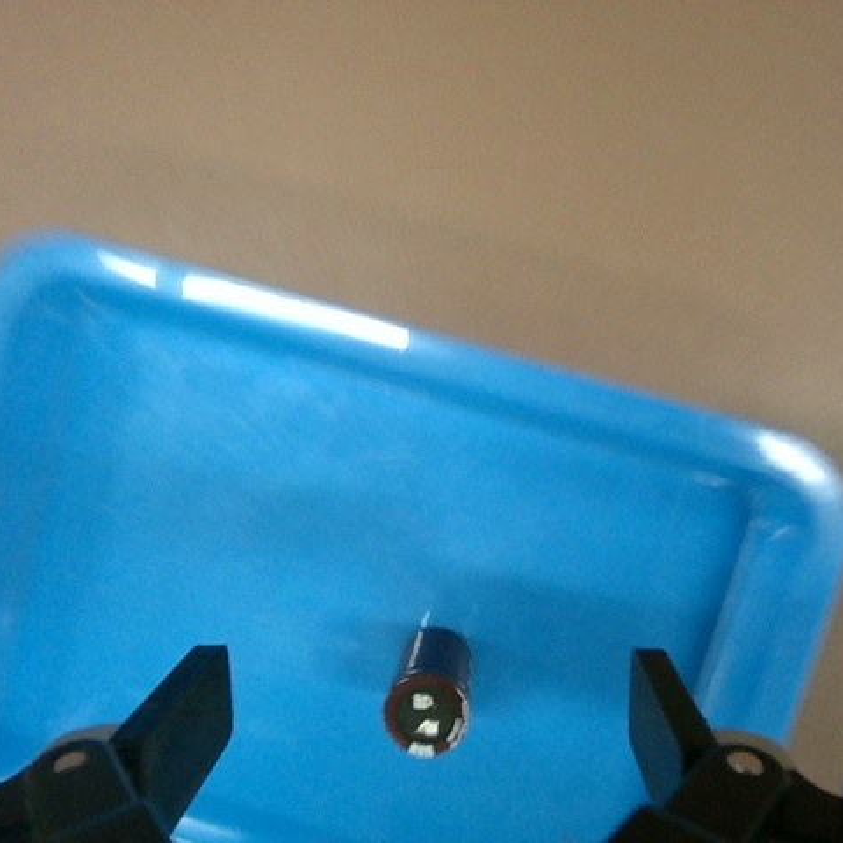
### After going 4.3cm forward, am I still short of the capacitor seen at (429, 694)?
yes

### Operator question: how far should I jog the arm left/right and up/down to center on the capacitor seen at (429, 694)? [centimeters]
0.4cm to the left; 3.3cm down

